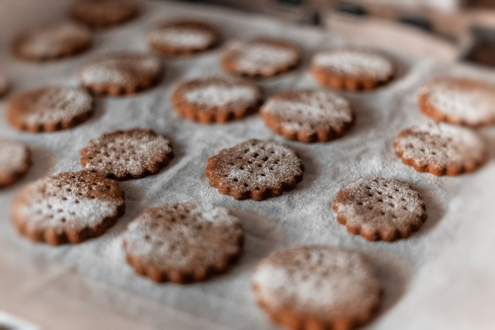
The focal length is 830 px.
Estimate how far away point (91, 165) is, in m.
0.471
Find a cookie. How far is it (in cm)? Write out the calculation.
Pixel: (183, 242)
Opposite edges: (123, 247), (242, 235)
Size in pixels = √((242 - 123)² + (247 - 235)²) = 120 px
Actual size ≈ 6.0 cm
Depth = focal length × actual size / size in pixels = 830 × 6.0 / 120 = 41.5 cm
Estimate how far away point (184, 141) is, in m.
0.501
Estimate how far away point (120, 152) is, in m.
0.483
